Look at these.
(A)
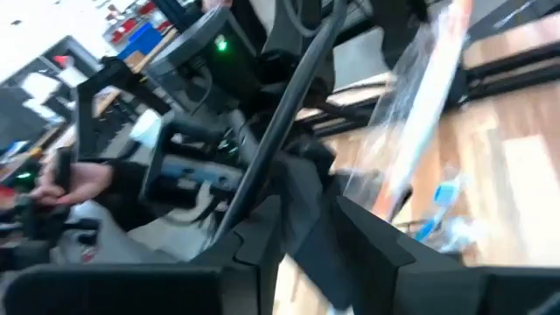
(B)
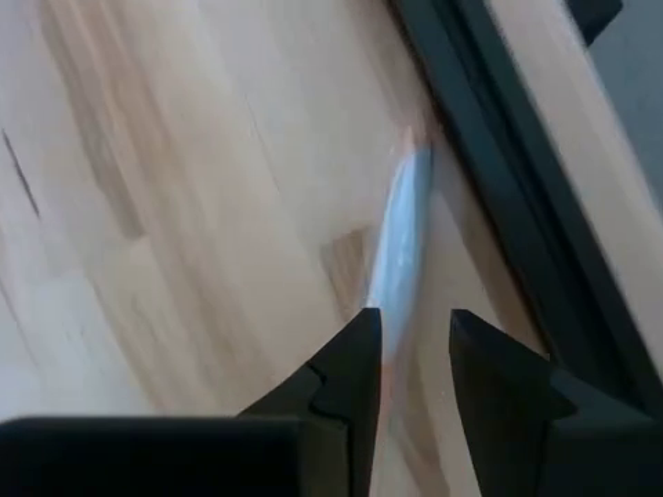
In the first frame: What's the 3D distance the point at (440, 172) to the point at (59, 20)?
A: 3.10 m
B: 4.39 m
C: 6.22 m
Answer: B: 4.39 m
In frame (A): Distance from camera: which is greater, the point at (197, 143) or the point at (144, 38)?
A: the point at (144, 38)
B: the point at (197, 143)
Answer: A: the point at (144, 38)
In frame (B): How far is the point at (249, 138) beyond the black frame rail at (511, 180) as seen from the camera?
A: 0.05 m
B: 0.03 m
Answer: B: 0.03 m
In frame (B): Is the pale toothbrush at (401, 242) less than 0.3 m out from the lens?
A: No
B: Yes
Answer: B: Yes
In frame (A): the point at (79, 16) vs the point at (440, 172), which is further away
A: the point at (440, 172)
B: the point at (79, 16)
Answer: B: the point at (79, 16)
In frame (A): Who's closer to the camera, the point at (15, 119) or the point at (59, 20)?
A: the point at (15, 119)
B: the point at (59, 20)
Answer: A: the point at (15, 119)
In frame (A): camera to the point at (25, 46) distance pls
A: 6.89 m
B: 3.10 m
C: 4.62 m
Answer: B: 3.10 m
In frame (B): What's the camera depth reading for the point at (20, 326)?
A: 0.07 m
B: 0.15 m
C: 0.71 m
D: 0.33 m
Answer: B: 0.15 m
